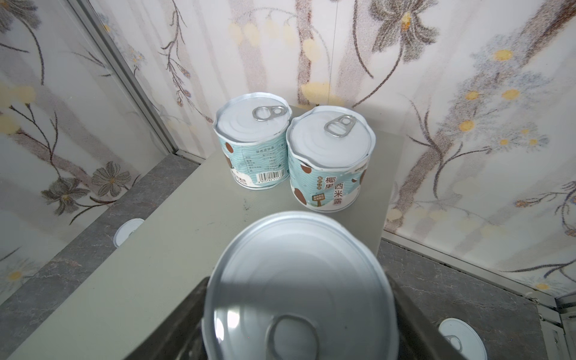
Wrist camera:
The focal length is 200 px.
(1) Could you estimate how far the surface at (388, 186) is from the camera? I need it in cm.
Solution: around 21.5 cm
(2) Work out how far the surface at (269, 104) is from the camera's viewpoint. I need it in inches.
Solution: around 8.1 in
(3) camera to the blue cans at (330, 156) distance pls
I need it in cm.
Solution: around 16.2 cm
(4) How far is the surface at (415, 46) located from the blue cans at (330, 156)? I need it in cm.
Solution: around 24.4 cm
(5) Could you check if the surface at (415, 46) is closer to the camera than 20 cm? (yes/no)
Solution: no
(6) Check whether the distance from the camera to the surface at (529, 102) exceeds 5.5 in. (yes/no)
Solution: yes
